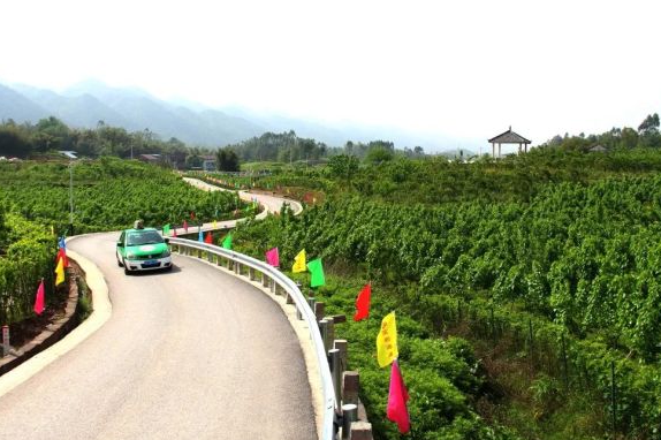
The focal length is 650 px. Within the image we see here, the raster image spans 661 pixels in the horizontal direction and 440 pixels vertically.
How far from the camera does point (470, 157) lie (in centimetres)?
5788

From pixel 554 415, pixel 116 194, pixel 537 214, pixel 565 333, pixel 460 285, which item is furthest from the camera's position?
pixel 116 194

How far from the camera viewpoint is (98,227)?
4905 cm

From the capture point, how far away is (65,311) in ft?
48.9

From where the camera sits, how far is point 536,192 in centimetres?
4027

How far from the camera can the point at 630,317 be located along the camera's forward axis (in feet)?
47.7

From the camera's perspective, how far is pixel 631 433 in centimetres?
1054

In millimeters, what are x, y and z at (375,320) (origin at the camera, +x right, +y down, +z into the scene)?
(995, 2202, 14194)

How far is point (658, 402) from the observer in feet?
35.1

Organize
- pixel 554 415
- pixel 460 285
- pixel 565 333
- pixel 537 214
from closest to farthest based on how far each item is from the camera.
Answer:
1. pixel 554 415
2. pixel 565 333
3. pixel 460 285
4. pixel 537 214

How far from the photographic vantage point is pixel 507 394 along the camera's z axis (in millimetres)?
12397

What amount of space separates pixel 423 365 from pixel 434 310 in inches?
242

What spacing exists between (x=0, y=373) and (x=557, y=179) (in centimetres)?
4098

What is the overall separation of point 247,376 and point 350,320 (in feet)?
13.9

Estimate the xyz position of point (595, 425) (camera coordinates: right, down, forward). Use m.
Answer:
(4.47, 3.46, 10.96)

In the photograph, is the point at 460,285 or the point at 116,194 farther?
the point at 116,194

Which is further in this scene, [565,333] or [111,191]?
[111,191]

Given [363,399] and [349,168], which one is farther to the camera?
[349,168]

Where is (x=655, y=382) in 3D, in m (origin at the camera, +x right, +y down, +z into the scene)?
(5.83, 2.92, 11.66)

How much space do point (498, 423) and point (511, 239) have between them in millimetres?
12335

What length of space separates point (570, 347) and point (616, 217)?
15462 millimetres

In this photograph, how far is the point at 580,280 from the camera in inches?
650

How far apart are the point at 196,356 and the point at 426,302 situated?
8.46 meters
